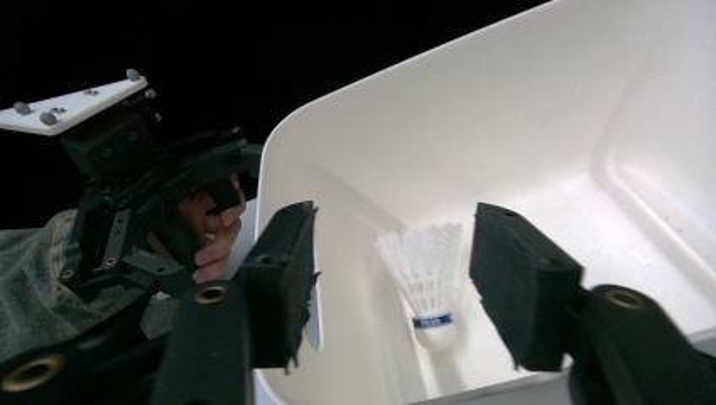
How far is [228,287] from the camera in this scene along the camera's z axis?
73mm

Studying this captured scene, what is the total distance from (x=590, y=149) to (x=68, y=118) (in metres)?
0.346

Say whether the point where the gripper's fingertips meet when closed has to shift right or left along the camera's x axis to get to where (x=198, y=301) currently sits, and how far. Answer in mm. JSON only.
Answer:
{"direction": "left", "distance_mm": 39}

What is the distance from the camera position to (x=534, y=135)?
0.270 meters

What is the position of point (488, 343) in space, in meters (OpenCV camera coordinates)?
(0.087, 0.094, 0.243)

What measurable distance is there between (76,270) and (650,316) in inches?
9.31

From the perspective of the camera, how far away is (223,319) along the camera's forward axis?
64 mm

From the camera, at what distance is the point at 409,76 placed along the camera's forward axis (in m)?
0.226

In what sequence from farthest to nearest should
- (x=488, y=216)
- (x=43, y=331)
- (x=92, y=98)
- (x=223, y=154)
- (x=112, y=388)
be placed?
(x=43, y=331), (x=223, y=154), (x=92, y=98), (x=488, y=216), (x=112, y=388)

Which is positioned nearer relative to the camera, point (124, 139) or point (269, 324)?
point (269, 324)

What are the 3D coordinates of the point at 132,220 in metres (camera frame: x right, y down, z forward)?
(-0.136, 0.011, 0.220)

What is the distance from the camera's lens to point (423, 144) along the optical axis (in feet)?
0.854

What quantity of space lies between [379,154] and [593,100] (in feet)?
0.508

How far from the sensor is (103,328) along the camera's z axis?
0.299 metres

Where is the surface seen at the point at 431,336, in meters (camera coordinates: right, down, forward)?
(0.049, 0.090, 0.244)

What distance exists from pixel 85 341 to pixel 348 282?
0.747 feet

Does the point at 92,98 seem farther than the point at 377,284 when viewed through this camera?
No

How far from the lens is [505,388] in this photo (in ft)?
0.250

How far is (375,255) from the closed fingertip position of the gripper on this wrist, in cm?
17.7

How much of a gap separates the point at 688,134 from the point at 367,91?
20.5 centimetres

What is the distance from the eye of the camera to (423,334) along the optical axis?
0.807 ft

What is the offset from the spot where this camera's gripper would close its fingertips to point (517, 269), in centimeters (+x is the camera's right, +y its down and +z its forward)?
(2.7, 0.8, -3.1)

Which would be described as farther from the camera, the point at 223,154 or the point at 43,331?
the point at 43,331

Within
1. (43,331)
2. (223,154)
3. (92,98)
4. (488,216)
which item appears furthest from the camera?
(43,331)

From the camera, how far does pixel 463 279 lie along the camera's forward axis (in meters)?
0.275

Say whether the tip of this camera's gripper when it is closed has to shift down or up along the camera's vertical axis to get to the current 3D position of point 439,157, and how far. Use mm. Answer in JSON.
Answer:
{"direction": "up", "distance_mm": 39}

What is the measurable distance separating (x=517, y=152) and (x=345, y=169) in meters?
0.132
